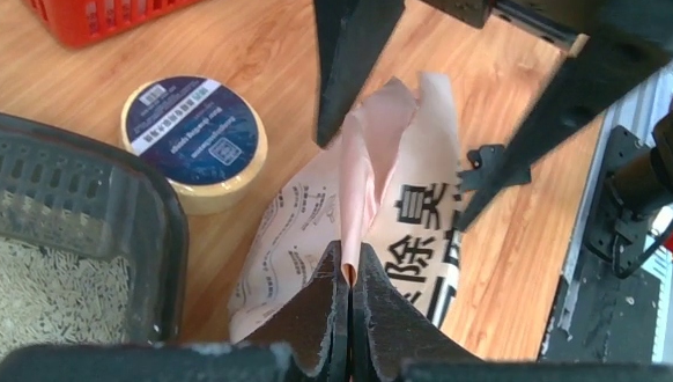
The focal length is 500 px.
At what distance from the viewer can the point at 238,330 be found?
0.311 m

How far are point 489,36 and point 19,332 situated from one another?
1.857 ft

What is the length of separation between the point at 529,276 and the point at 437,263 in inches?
11.90

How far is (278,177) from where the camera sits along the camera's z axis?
0.426 m

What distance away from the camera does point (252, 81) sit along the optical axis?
460mm

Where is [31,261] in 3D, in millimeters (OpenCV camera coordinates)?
(-199, 46, 332)

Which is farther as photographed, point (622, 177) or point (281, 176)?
point (622, 177)

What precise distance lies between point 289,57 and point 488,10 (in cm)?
31.3

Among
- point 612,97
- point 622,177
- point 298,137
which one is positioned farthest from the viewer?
point 622,177

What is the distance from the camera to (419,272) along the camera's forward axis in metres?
0.216

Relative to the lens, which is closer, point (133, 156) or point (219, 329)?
point (133, 156)

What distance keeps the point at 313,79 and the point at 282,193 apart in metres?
0.181

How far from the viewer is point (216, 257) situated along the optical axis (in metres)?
0.380

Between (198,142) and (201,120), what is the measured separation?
0.76 inches

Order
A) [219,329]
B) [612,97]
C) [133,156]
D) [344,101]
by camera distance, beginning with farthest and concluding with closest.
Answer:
[219,329] → [133,156] → [344,101] → [612,97]

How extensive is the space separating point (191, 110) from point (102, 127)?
0.073 m

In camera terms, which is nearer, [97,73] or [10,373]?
[10,373]

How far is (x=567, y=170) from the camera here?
1.840ft

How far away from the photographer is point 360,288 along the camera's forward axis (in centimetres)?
10.7

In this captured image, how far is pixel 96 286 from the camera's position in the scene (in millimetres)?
340

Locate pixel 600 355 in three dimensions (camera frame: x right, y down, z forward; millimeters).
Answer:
(250, 156, 460)

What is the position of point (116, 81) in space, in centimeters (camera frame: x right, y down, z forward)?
(-17.9, -8.9, 41.2)

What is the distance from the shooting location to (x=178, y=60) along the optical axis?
1.449 ft
